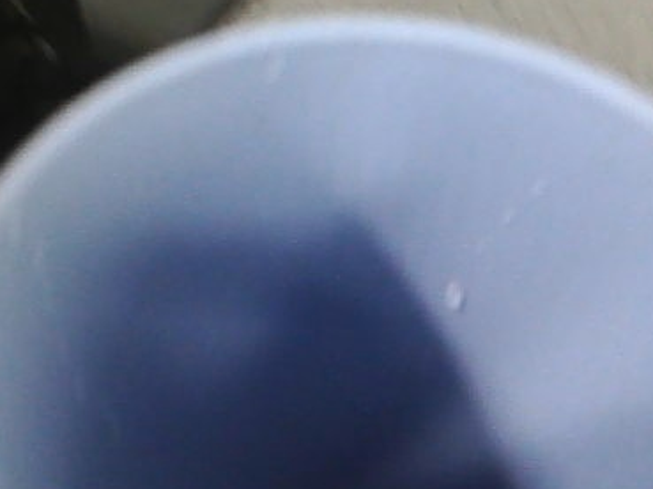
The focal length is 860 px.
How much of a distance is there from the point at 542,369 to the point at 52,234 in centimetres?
6.0

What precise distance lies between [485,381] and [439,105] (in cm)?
4.2

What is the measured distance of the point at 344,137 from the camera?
3.80 inches

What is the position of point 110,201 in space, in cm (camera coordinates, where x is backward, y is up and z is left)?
(-8.6, 0.4, 2.1)

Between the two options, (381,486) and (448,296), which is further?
(381,486)

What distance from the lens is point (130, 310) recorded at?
3.73 inches

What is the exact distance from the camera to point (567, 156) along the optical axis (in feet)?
0.30

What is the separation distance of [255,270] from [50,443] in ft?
0.10

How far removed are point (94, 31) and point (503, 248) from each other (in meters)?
0.20

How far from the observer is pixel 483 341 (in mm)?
113

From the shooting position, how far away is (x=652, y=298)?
0.292 feet

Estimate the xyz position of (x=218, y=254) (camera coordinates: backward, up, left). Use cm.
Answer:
(-10.1, -0.1, 1.3)

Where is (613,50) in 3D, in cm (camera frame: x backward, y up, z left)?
(-28.3, 6.4, -9.5)

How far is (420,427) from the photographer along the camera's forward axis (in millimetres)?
132

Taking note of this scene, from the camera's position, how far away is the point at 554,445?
0.358 feet

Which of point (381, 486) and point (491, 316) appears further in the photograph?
point (381, 486)

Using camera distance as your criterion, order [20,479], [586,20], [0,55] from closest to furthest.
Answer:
[20,479] < [0,55] < [586,20]

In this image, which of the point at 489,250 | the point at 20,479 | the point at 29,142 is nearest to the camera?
the point at 20,479

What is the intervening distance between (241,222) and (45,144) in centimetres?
2.7

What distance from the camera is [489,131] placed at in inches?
3.66

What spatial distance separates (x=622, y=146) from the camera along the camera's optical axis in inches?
3.39

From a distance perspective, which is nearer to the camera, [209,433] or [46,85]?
[209,433]

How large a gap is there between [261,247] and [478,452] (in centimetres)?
4.6
